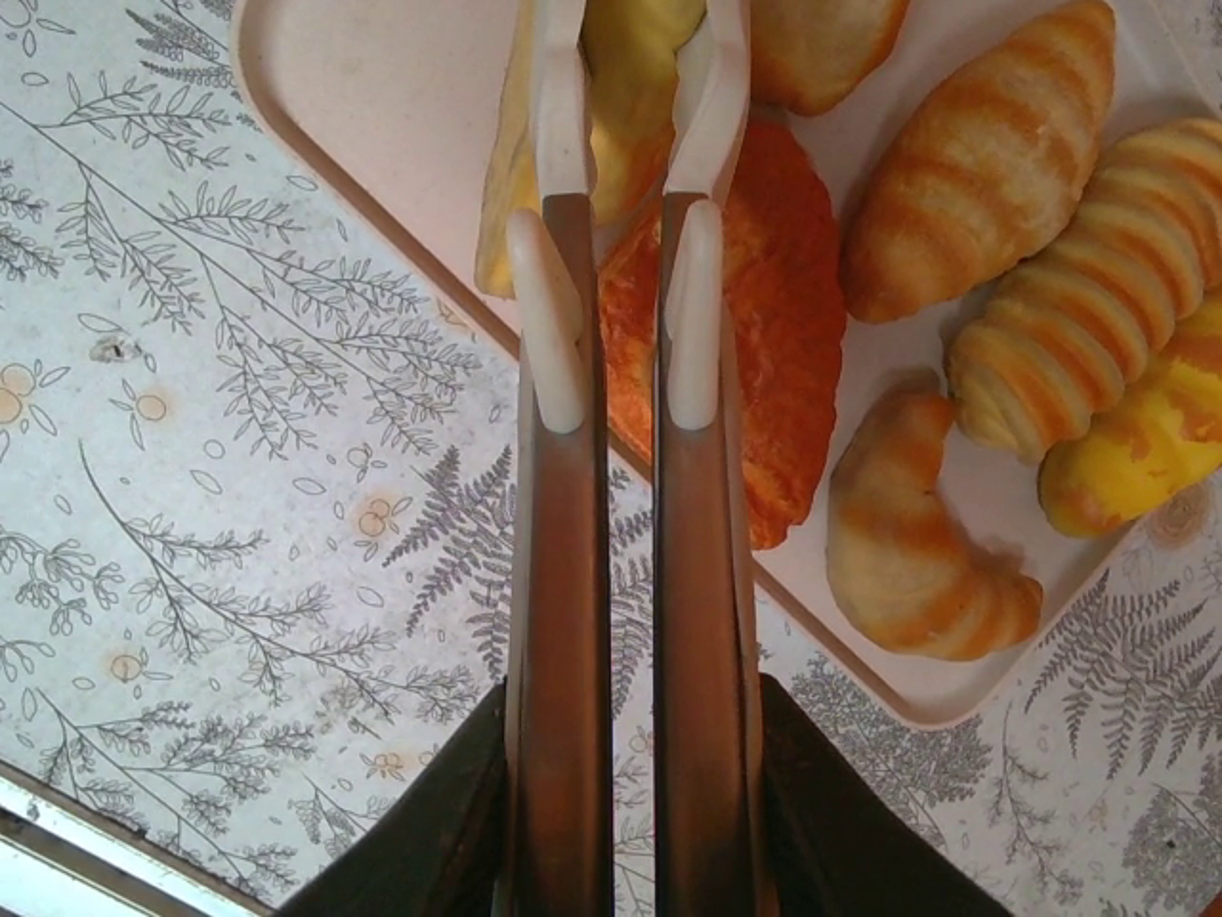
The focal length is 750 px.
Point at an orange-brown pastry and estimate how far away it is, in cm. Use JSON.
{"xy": [774, 325], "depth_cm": 23.3}
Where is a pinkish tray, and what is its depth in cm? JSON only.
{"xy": [382, 115], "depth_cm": 23.4}
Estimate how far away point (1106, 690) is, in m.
0.36
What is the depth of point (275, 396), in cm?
24.3
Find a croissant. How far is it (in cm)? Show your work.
Position in the image: (986, 163)
Endpoints: (926, 99), (1051, 238)
Apparent span = sqrt((1051 - 926)^2 + (238 - 99)^2) = 187 px
True span ≈ 6.6 cm
Distance = focal length * true span / apparent span = 750 * 6.6 / 187 = 26.5 cm
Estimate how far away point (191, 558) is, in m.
0.25
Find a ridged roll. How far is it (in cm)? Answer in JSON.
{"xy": [1079, 316], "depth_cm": 26.6}
